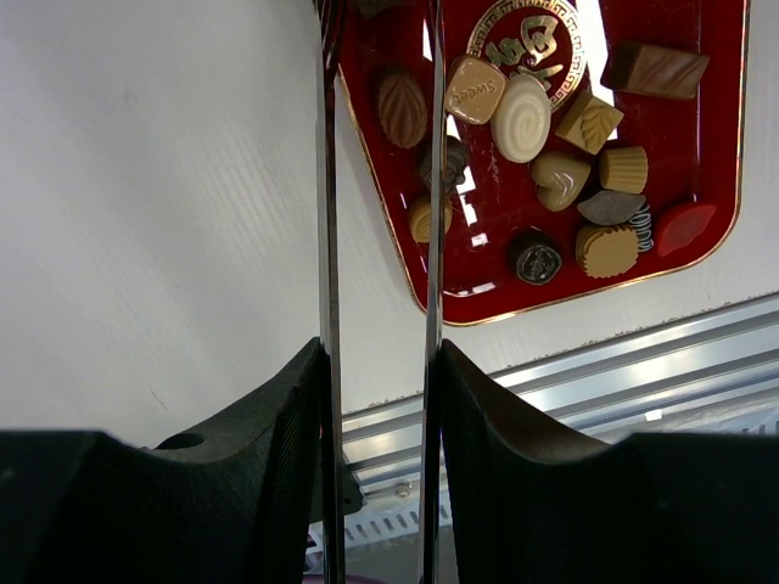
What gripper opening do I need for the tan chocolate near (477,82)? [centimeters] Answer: approx. 2.4 centimetres
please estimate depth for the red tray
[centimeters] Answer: approx. 23.1 centimetres
